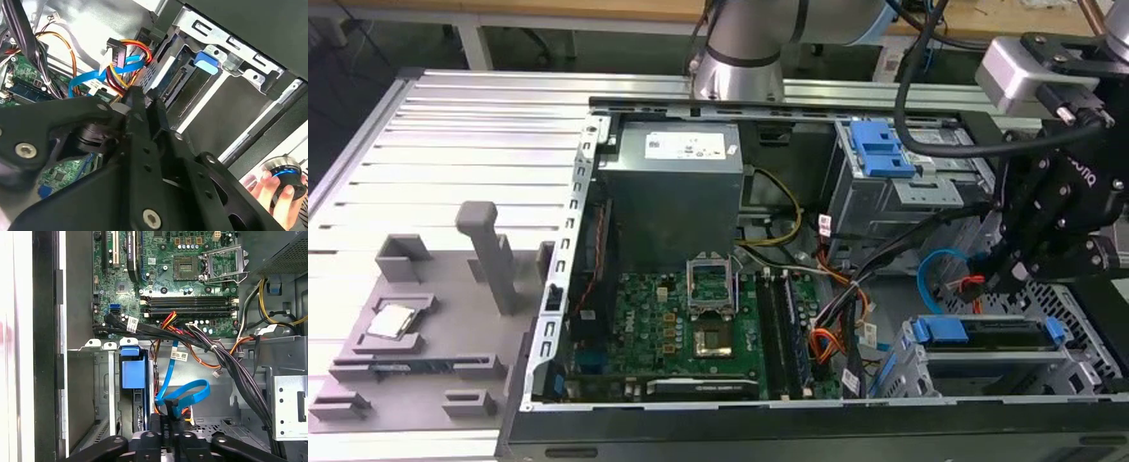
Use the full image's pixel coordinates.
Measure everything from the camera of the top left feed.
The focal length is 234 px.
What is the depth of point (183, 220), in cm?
7.7
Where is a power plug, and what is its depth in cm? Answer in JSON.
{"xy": [117, 48], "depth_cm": 17.4}
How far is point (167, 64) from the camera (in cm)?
17.4
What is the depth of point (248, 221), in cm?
9.2
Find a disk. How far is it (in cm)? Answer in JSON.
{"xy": [206, 62], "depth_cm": 15.6}
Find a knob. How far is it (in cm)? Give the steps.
Pixel: (285, 175)
Edges: (275, 157), (298, 199)
Apparent size = sqrt((298 - 275)^2 + (199 - 157)^2) = 48 px
Actual size ≈ 7.9 cm
Depth = focal length * actual size / apparent size = 234 * 7.9 / 48 = 38.5 cm
